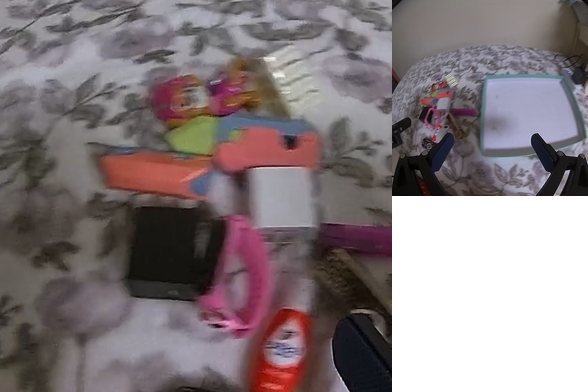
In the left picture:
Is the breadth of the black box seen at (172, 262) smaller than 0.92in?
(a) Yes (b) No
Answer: b
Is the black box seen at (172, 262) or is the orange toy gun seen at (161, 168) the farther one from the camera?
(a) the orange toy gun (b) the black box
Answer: a
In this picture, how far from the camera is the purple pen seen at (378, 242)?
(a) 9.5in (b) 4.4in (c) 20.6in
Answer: a
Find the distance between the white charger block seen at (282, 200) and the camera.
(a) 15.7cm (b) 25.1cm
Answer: b
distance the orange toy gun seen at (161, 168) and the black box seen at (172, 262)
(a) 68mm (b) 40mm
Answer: a
